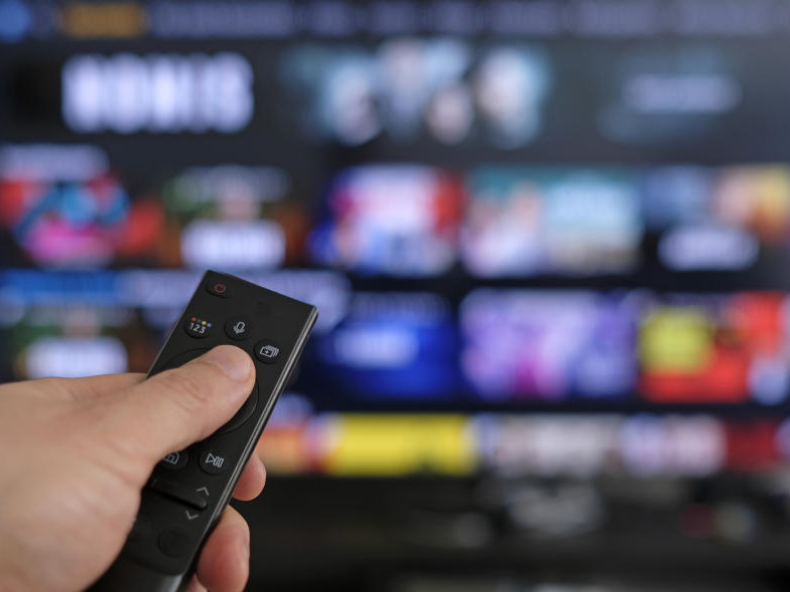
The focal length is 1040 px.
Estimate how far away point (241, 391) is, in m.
0.31
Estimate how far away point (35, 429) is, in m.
0.28
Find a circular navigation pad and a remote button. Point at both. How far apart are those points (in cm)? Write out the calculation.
Circular navigation pad: pixel (241, 410), depth ≈ 31.2 cm
Remote button: pixel (179, 493), depth ≈ 30.1 cm
Difference in the image plane ≈ 2.8 cm
Depth difference = 31.2 − 30.1 = 1.1 cm
Straight-line distance = √(difference in the image plane² + depth difference²) = √(2.8² + 1.1²) = 3.0 cm
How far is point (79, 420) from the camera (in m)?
0.29
